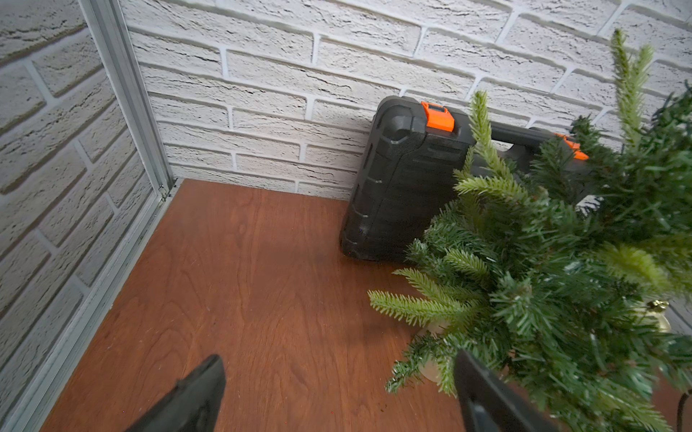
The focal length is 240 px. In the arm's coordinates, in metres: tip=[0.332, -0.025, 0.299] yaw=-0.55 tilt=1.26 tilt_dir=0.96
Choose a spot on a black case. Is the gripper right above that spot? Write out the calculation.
Black case: pixel (404, 187)
Spot straight below the gripper: below the image
Gap right in the image ≈ 0.110 m
Gap up in the image ≈ 0.248 m
Image right, in the arm's axes = (cos(yaw), sin(yaw)) = (cos(-0.55), sin(-0.55)) = (0.853, -0.523)
Image up, in the arm's axes = (-sin(yaw), cos(yaw)) = (0.523, 0.853)
Move = gap right · image right + gap up · image up = 0.110 · (0.853, -0.523) + 0.248 · (0.523, 0.853) = (0.224, 0.154) m
New position = tip + move = (0.332, -0.025) + (0.224, 0.154) = (0.556, 0.129) m
Distance to move = √(0.224² + 0.154²) = 0.272 m
Lined up (within 0.02 m)? 0.272 ≥ 0.02, so no
